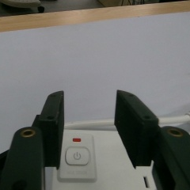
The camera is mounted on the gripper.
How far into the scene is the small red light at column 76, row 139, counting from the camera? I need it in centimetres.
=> Approx. 14.3 centimetres.
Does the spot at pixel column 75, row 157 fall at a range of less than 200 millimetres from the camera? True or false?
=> True.
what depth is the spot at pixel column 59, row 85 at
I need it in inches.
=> Approx. 8.4 inches.
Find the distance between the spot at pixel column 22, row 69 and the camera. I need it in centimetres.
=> Approx. 21.9 centimetres.
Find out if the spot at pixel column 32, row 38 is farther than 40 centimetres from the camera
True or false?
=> False.
